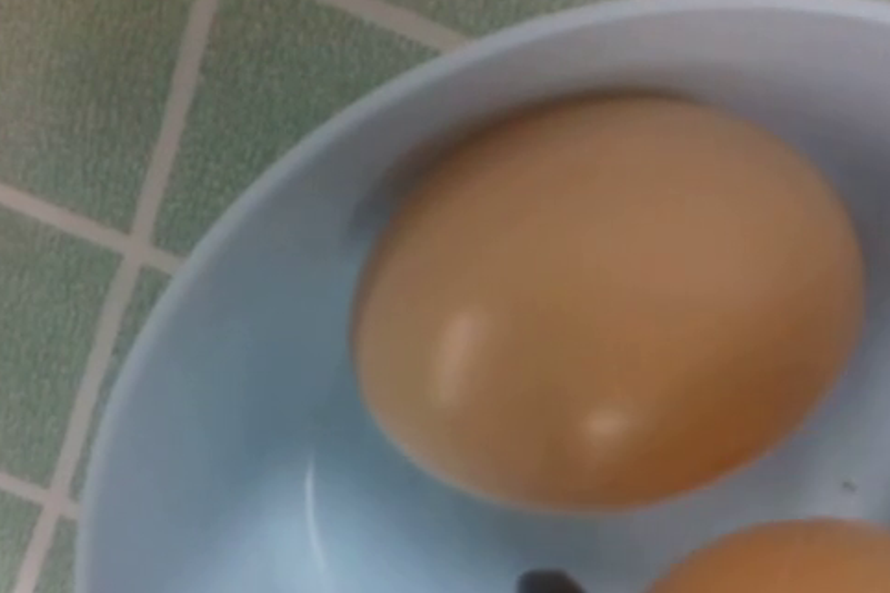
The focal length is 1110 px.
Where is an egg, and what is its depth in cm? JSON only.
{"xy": [608, 302], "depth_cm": 10.7}
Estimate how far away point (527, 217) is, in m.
0.108
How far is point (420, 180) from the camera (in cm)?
11.6
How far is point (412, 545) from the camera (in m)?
0.157
